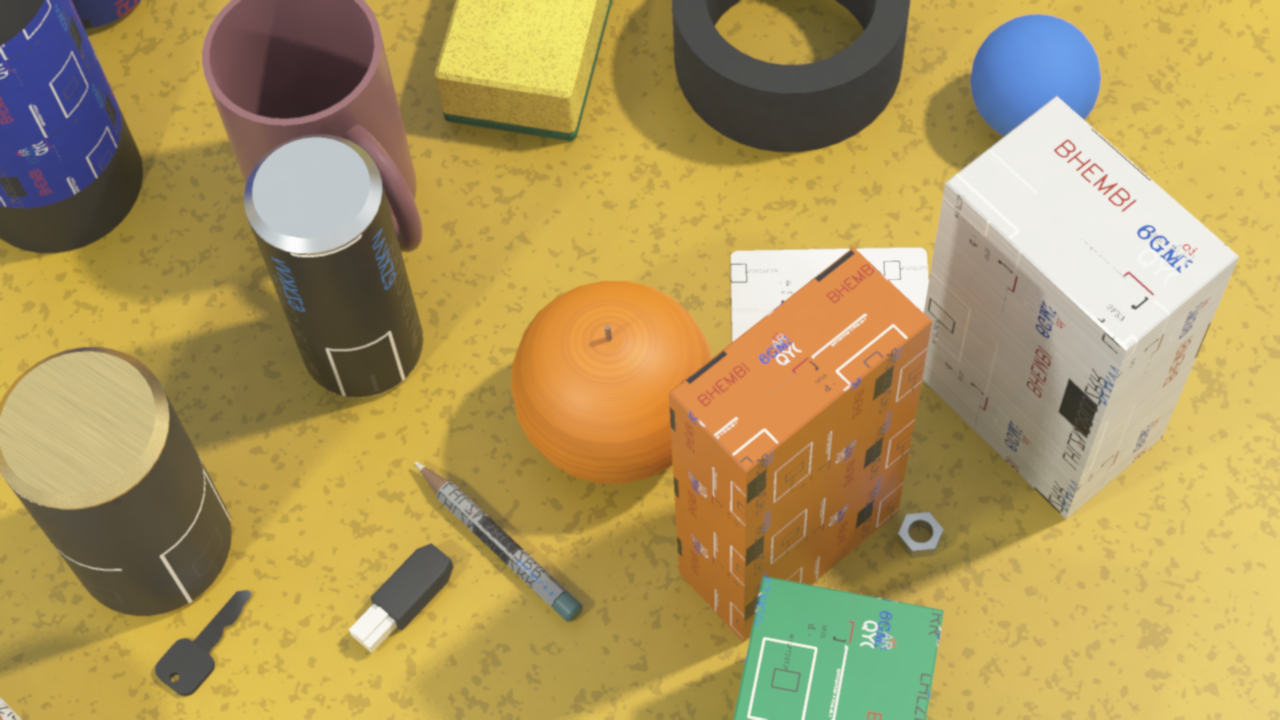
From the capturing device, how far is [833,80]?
3.100ft

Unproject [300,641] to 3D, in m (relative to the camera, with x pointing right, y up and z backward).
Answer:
(-0.139, -0.115, -0.889)

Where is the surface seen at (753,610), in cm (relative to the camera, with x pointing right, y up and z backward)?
(4.5, -9.9, -85.8)

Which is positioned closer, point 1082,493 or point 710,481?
point 710,481

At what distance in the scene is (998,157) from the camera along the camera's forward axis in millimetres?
799

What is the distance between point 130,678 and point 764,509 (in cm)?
28.5

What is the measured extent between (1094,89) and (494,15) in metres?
0.267

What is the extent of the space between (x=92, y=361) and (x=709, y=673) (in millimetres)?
272

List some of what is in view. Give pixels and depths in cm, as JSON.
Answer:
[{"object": "ball", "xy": [1033, 71], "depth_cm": 93.7}, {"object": "nut", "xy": [920, 523], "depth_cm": 89.8}]

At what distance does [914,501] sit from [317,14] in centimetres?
32.4

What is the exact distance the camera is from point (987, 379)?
87.5cm

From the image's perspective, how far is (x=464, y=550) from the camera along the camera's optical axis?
90.5 centimetres

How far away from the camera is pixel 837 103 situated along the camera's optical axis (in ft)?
3.138

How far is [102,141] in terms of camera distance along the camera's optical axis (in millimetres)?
937

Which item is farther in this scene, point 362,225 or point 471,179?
point 471,179

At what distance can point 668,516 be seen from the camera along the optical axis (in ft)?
2.979

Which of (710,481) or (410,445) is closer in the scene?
(710,481)

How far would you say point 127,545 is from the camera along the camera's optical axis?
82.7cm
